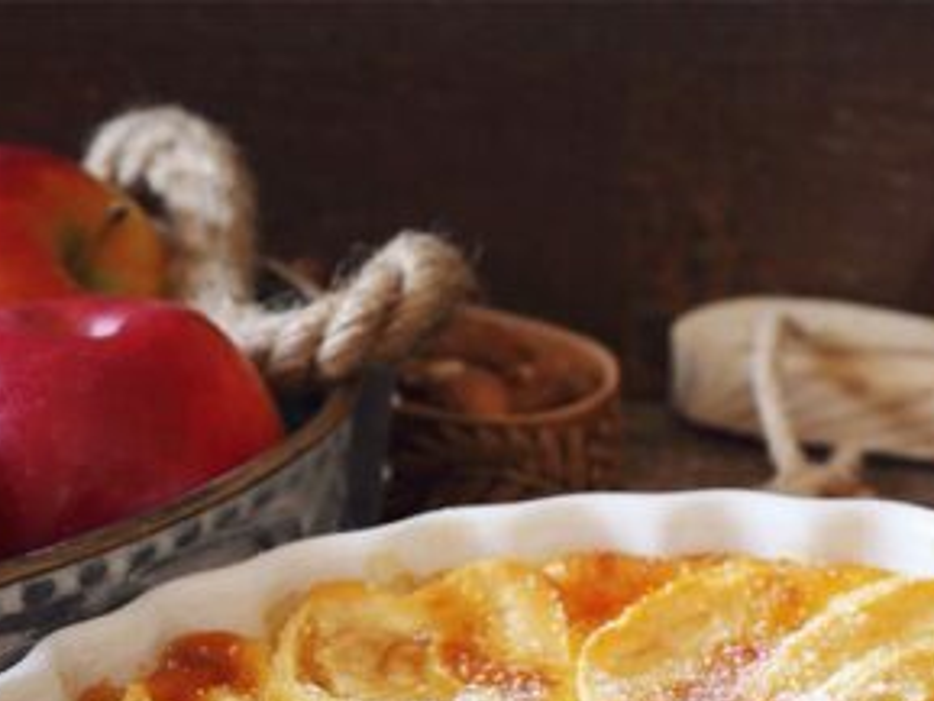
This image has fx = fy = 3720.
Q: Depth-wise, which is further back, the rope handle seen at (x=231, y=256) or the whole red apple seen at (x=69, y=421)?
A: rope handle
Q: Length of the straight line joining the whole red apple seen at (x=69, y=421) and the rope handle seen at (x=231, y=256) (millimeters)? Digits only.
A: 120
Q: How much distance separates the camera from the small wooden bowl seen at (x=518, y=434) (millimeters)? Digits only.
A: 800
